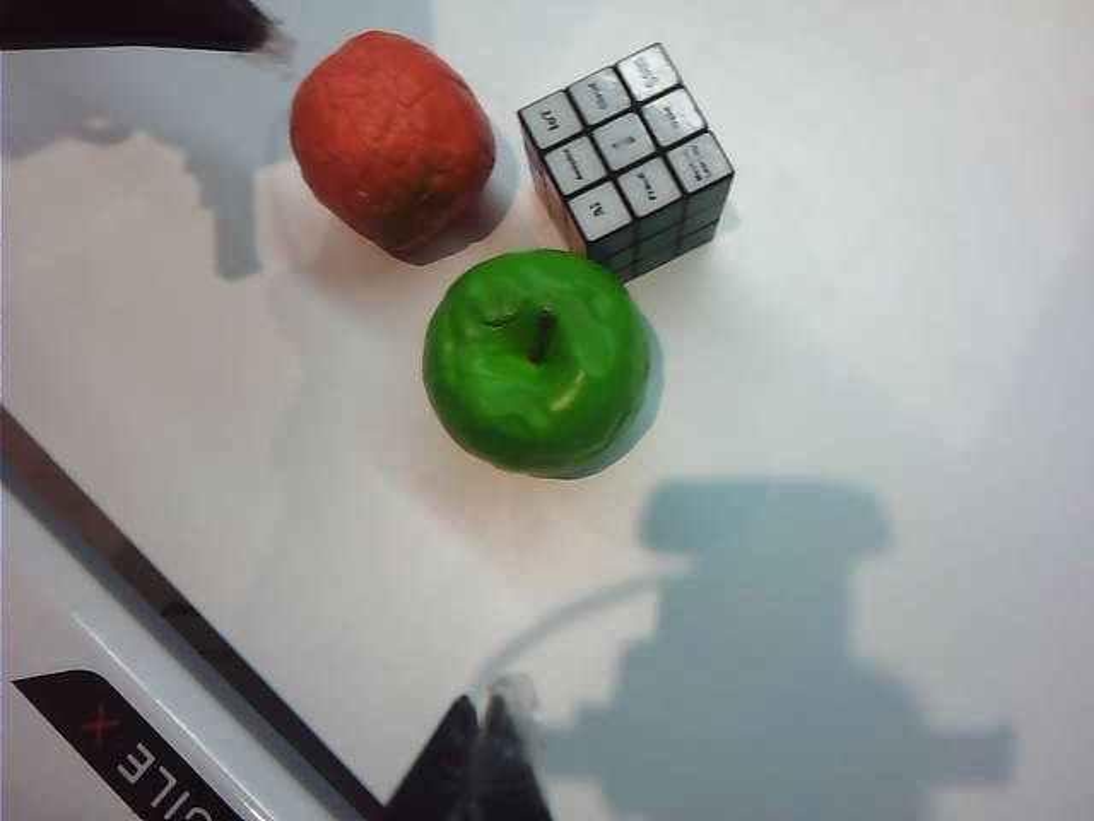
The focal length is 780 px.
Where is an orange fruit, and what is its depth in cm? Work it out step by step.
Pixel: (394, 137)
Opposite edges: (324, 205), (455, 74)
Size in pixels = √((455 - 324)² + (205 - 74)²) = 185 px
Actual size ≈ 6.6 cm
Depth = focal length · actual size / size in pixels = 780 · 6.6 / 185 = 27.8 cm
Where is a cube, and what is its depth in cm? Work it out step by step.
Pixel: (631, 159)
Opposite edges: (582, 78), (674, 256)
Size in pixels = √((674 - 582)² + (256 - 78)²) = 200 px
Actual size ≈ 7.6 cm
Depth = focal length · actual size / size in pixels = 780 · 7.6 / 200 = 29.6 cm
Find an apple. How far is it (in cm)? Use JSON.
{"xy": [539, 365], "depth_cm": 25.4}
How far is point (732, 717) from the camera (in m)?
0.294
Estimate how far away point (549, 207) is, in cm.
31.1
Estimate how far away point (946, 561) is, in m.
0.299
